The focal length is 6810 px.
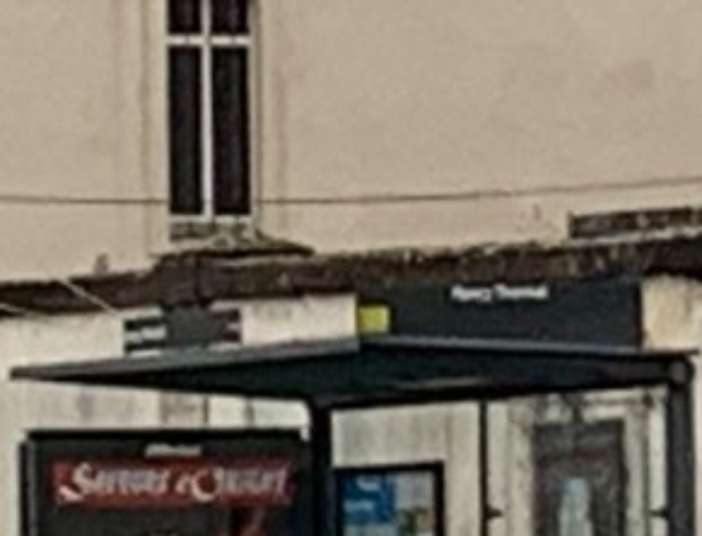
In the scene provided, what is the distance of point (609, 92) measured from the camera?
55760mm

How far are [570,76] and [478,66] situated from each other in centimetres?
79

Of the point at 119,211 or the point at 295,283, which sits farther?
the point at 119,211

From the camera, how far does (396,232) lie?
55.2 m

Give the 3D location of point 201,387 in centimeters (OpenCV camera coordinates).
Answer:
(-64, 51, 2909)

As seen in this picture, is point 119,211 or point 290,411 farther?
point 119,211

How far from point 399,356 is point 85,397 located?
702 cm

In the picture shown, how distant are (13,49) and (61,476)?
24.0m

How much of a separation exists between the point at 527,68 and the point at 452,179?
110cm

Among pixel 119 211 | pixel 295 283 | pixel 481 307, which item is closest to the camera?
pixel 481 307

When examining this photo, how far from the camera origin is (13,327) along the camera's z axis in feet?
114

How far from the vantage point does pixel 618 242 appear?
30886mm

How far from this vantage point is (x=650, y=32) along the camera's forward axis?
2204 inches

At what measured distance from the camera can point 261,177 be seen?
54960mm

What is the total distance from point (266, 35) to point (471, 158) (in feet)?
6.51

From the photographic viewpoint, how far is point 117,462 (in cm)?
3000

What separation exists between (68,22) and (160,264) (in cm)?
2026

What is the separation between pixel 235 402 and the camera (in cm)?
3265

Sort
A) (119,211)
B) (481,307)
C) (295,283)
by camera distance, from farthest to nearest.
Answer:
(119,211) → (295,283) → (481,307)

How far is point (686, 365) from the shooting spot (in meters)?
27.2

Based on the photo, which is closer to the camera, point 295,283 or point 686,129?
point 295,283

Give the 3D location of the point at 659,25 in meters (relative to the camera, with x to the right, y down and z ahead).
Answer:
(2.54, -1.99, 55.97)

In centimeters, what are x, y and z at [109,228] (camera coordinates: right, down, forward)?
(-193, -32, 5446)
